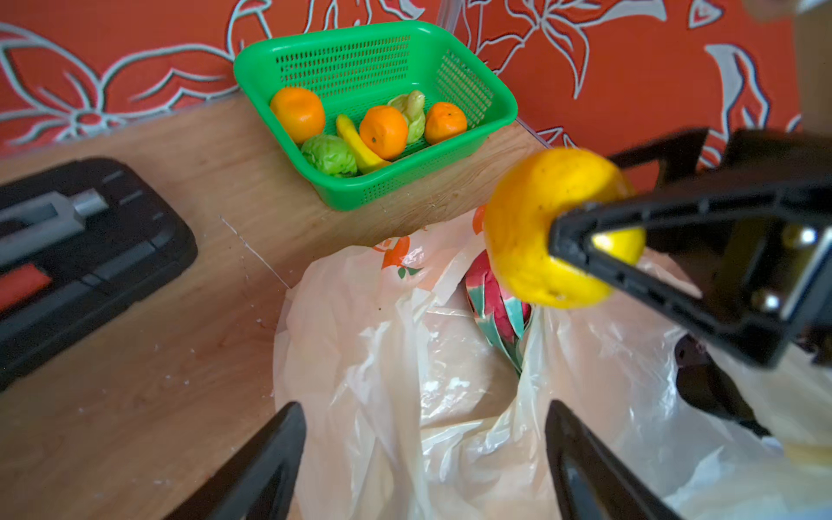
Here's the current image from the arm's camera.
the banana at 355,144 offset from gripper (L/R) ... 9.3 cm left
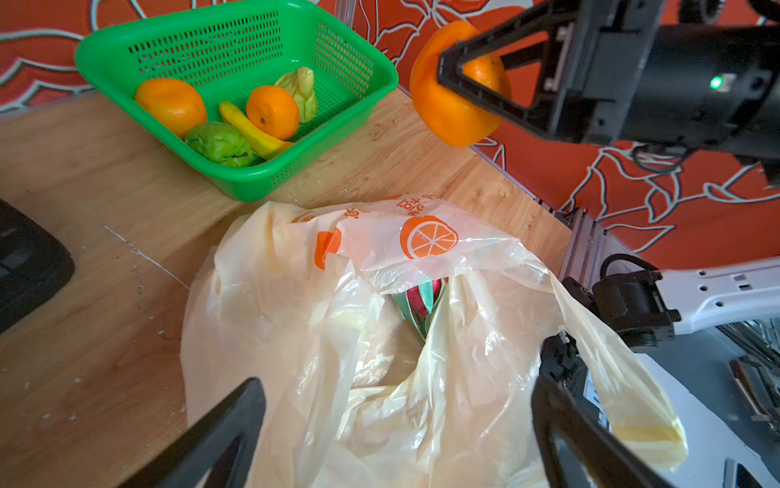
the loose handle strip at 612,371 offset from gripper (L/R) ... 16.1 cm right
